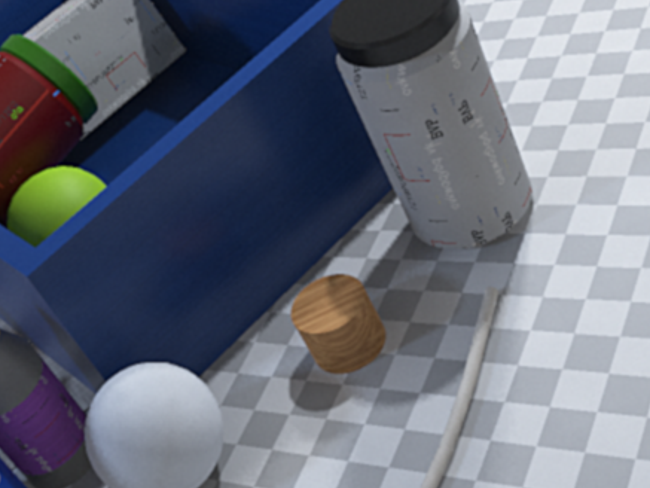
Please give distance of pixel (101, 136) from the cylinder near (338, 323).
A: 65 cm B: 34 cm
B: 34 cm

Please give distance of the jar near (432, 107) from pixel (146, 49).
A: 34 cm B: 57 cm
A: 34 cm

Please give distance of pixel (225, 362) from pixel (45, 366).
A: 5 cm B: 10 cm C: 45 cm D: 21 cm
B: 10 cm

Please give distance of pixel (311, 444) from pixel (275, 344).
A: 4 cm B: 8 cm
B: 8 cm

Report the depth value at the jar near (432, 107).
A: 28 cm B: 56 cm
B: 56 cm

